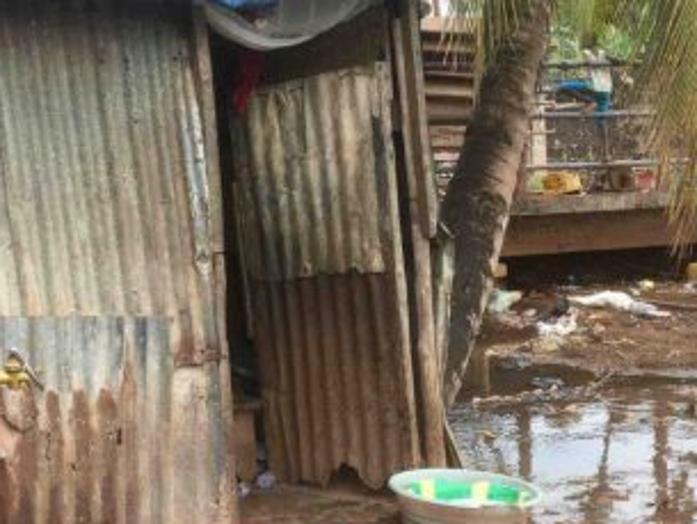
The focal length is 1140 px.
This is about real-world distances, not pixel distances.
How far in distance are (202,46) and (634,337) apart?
753 cm

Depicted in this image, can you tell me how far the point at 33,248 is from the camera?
4.10 m

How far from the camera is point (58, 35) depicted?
415cm

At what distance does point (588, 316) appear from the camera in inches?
474

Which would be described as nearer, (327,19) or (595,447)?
(327,19)

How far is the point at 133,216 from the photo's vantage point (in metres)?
4.28

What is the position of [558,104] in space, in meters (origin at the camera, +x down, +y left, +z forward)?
(-2.15, -2.87, 15.39)

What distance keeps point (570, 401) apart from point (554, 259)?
6.50m

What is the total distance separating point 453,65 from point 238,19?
15.4 ft

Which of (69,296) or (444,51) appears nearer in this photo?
(69,296)

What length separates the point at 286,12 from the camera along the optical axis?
15.1 ft

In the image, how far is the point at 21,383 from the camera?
373cm

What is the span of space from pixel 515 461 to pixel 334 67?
3.19 metres

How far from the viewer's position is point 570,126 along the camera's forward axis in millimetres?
16076

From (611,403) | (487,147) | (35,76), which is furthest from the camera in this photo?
(611,403)

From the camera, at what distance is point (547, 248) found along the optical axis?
13426 mm

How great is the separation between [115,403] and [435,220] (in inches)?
67.1

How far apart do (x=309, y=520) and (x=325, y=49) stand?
216 cm

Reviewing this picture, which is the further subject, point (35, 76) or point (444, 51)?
point (444, 51)

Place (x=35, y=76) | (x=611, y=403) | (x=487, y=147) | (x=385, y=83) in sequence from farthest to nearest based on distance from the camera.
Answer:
(x=611, y=403) > (x=487, y=147) > (x=385, y=83) > (x=35, y=76)

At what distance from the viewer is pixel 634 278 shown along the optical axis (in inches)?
588

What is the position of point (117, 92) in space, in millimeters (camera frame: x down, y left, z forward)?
(-628, 855, 4268)

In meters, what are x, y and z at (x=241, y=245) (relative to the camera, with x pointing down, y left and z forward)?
(-0.08, 0.53, 5.64)
